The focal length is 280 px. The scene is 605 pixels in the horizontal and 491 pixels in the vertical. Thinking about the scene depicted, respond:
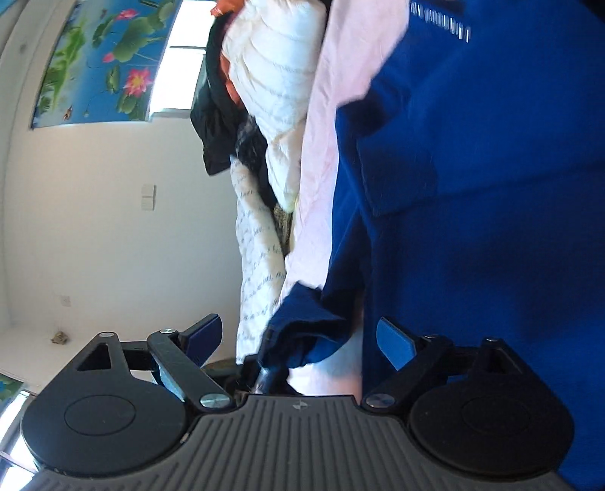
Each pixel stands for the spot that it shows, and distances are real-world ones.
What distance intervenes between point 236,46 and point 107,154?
1605 millimetres

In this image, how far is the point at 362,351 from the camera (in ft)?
0.790

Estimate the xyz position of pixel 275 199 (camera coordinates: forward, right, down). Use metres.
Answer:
(0.805, -0.070, -0.157)

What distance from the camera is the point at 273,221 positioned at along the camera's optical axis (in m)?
0.774

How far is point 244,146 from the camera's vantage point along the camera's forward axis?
758 millimetres

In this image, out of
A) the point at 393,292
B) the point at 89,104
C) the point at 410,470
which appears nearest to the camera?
the point at 410,470

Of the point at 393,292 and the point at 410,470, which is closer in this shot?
the point at 410,470

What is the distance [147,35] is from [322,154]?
2.068 m

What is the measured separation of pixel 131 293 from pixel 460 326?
2177 mm

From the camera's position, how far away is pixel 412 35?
15.6 cm

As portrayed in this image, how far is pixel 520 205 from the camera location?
0.343 feet

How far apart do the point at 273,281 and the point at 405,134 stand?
0.524 metres

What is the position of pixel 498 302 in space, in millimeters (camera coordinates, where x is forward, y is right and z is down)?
(117, 102, 25)

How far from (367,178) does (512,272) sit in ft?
0.453

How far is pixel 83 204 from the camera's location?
157.3 centimetres

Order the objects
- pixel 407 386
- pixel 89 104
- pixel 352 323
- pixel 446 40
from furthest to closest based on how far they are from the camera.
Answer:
pixel 89 104, pixel 352 323, pixel 446 40, pixel 407 386

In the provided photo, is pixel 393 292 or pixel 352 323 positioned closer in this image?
pixel 393 292

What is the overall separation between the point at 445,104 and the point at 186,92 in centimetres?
200.3

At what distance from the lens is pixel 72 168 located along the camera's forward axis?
1479 mm

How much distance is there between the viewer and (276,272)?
2.230 feet

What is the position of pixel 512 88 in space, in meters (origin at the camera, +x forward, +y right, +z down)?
(0.096, 0.111, -0.087)

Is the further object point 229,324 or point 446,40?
point 229,324

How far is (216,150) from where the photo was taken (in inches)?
33.96
